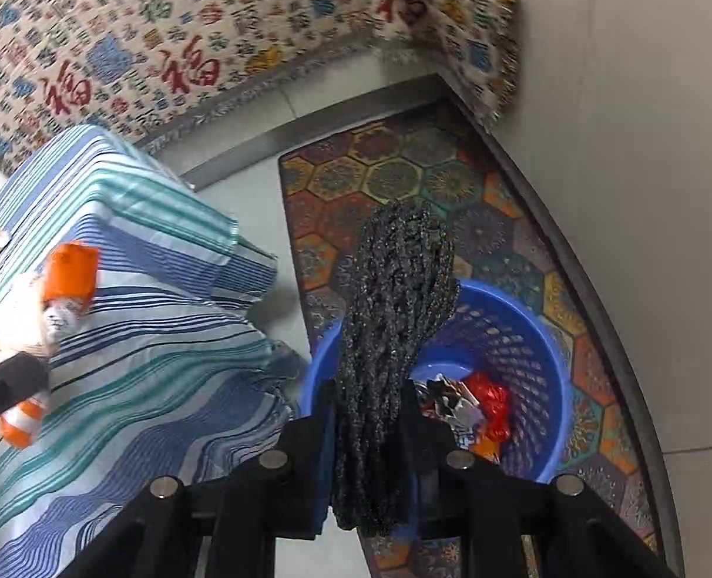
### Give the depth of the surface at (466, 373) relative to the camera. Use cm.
53.1 cm

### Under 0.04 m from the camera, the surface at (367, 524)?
no

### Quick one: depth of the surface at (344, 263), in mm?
704 mm

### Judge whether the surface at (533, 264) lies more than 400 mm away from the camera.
yes

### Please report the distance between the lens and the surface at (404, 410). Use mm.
98 mm

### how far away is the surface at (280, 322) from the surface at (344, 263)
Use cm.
16.9 cm

